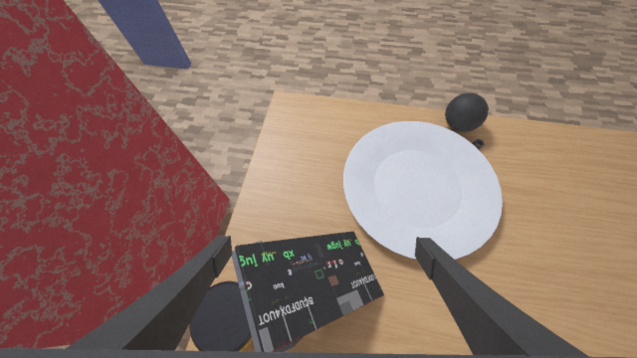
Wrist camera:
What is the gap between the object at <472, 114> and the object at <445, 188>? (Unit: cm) 0.7 cm.
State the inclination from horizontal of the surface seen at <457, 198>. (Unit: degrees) 1 degree.
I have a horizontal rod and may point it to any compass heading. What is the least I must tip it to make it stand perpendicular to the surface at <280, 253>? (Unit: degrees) 45 degrees.
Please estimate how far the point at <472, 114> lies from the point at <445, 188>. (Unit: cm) 12.9 cm.
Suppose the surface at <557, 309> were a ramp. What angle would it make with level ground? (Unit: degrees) 0 degrees.
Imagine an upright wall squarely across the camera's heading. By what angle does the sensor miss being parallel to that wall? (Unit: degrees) 63 degrees.
